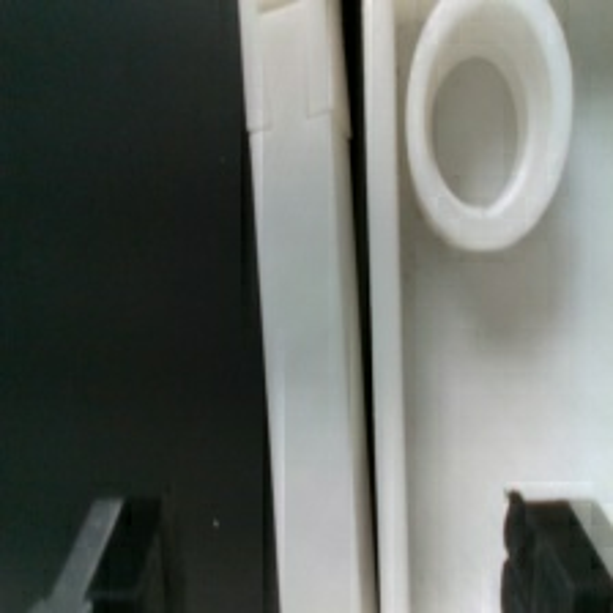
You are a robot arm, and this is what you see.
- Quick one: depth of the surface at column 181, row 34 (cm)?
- About 13.8 cm
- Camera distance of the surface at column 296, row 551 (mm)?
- About 105 mm
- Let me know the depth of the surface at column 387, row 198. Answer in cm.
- About 9.7 cm
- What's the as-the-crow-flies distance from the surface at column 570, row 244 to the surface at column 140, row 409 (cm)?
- About 13.3 cm
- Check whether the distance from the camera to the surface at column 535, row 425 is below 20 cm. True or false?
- True
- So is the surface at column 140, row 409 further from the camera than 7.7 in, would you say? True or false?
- False
